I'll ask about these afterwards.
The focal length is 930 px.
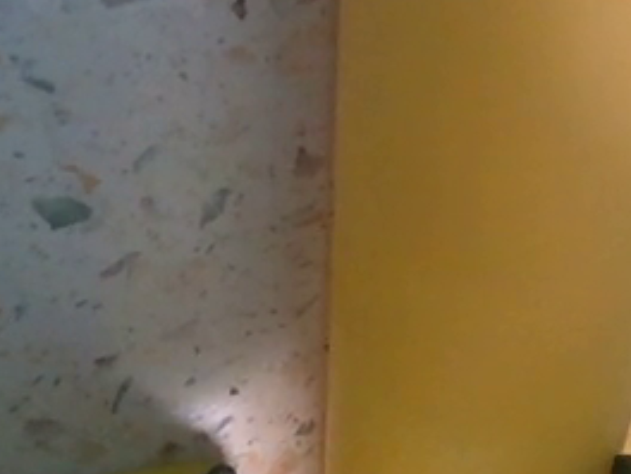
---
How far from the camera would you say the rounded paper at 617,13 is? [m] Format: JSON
{"result_m": 0.073}
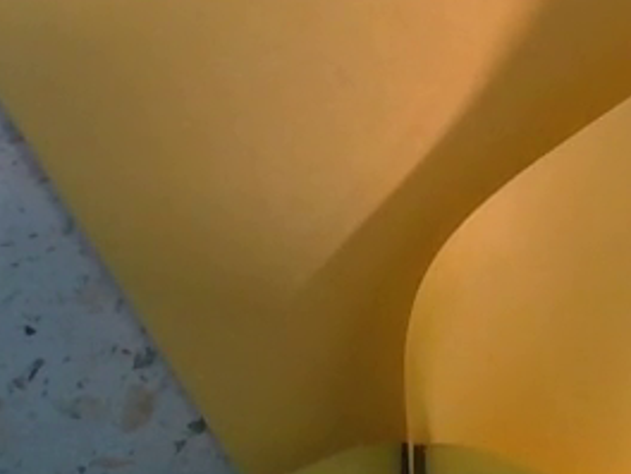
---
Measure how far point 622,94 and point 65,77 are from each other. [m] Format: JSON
{"result_m": 0.055}
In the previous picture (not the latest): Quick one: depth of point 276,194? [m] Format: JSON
{"result_m": 0.083}
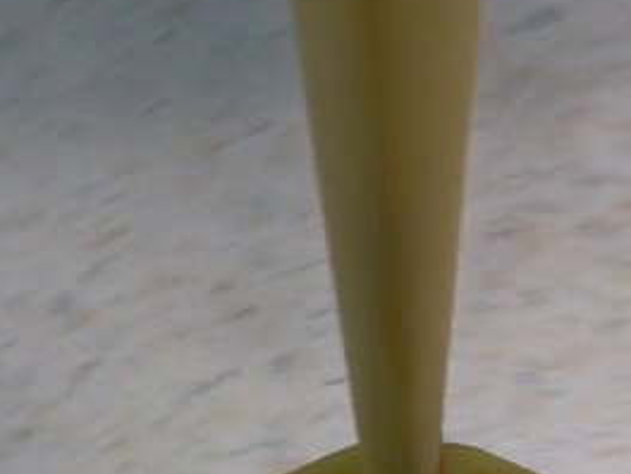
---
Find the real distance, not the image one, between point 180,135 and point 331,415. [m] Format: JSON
{"result_m": 0.072}
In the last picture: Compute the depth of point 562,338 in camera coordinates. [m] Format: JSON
{"result_m": 0.202}
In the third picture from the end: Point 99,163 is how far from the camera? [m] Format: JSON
{"result_m": 0.075}
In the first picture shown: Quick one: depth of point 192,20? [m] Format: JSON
{"result_m": 0.073}
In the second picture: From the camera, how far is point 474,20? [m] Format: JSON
{"result_m": 0.090}
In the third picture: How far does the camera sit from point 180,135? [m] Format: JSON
{"result_m": 0.214}
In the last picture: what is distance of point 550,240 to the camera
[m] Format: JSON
{"result_m": 0.199}
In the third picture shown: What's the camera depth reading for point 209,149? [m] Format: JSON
{"result_m": 0.213}
